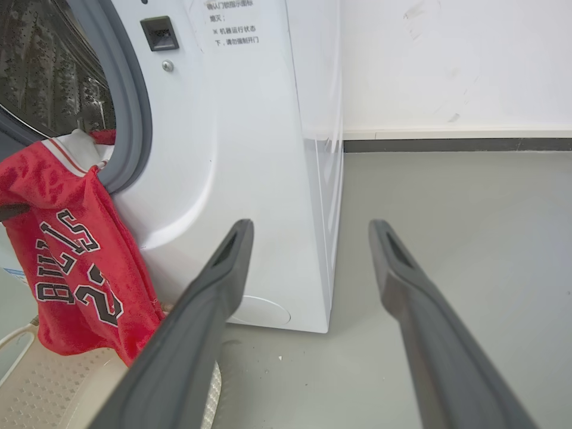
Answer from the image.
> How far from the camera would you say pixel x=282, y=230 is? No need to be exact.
12 inches.
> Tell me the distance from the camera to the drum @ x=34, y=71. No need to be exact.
22 inches.
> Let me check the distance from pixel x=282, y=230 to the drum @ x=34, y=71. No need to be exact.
24 inches.
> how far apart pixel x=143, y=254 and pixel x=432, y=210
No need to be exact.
24 inches.
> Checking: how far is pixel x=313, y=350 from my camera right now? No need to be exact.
20 inches.
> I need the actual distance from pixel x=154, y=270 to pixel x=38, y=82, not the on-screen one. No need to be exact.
18 inches.
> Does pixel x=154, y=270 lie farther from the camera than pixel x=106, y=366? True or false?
False.
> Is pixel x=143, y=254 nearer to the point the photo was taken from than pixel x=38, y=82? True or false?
True.
